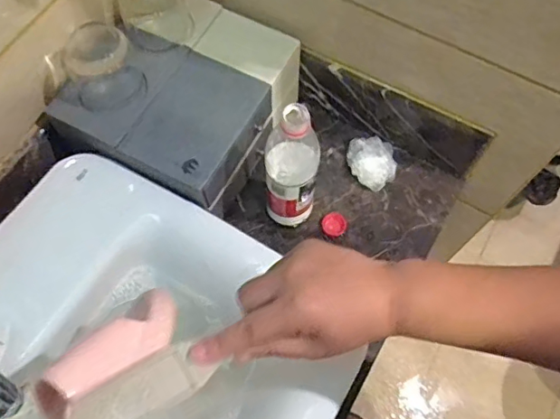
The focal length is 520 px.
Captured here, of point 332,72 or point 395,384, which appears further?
point 395,384

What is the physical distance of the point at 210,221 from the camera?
24.66 inches

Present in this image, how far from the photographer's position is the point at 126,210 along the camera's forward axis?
0.631 metres

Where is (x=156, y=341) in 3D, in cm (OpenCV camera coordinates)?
(-9.7, 10.5, 41.5)

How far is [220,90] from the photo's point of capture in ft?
2.131

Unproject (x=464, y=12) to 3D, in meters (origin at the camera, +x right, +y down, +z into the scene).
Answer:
(0.185, -0.198, 0.524)

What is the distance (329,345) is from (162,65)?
0.443m

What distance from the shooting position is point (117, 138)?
62.5 centimetres

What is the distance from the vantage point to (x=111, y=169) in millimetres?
643

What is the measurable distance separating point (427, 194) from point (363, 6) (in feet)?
0.928

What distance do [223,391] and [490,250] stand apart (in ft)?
3.693

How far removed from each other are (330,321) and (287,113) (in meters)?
0.249

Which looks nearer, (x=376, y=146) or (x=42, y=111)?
(x=42, y=111)

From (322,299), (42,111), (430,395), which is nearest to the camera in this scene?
(322,299)

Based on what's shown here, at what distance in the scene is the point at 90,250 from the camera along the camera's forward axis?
0.616 metres

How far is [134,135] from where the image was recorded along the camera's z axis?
630 millimetres

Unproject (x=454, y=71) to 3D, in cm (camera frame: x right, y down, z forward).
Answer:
(20.2, -16.0, 60.6)

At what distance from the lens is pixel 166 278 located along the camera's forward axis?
63.4 cm

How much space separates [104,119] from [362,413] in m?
0.958

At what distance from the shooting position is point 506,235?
4.919ft

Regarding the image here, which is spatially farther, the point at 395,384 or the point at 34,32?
the point at 395,384

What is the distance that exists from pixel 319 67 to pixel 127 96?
0.261m

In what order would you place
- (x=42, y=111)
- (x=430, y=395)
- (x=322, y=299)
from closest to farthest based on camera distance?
(x=322, y=299) → (x=42, y=111) → (x=430, y=395)
